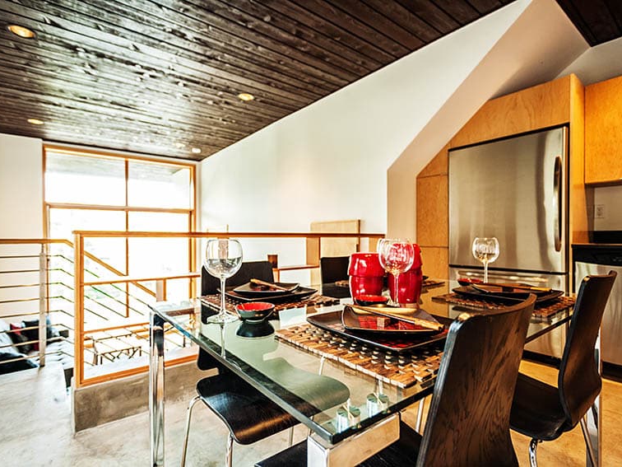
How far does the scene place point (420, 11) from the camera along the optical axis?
2380 mm

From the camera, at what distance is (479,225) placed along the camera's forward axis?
9.43ft

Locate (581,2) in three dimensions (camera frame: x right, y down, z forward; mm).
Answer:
(1759, -1498, 2270)

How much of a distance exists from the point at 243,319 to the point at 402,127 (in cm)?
248

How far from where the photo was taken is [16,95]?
376 cm

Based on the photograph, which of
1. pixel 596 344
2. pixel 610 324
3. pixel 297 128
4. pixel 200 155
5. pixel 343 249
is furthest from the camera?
pixel 200 155

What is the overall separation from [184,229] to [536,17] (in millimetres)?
6216

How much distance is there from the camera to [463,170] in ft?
9.76

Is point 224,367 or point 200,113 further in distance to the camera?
point 200,113

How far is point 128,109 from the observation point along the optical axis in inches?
163

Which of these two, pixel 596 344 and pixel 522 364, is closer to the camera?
pixel 596 344

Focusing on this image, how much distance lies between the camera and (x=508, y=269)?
2727mm

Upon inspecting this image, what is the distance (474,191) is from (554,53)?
1.20 m

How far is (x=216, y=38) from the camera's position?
2663 mm

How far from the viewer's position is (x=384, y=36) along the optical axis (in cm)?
267

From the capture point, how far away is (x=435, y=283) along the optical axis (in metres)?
1.81

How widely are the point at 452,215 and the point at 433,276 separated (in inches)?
23.6

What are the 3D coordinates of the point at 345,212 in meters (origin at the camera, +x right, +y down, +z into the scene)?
(0.35, -0.22, 3.55)

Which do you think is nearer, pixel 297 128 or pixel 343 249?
pixel 343 249

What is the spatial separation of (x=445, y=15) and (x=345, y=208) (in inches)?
70.2

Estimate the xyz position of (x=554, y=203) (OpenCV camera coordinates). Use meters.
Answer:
(1.73, -0.22, 2.48)

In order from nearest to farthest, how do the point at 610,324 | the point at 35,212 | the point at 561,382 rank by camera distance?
the point at 561,382, the point at 610,324, the point at 35,212

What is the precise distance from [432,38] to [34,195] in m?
5.68
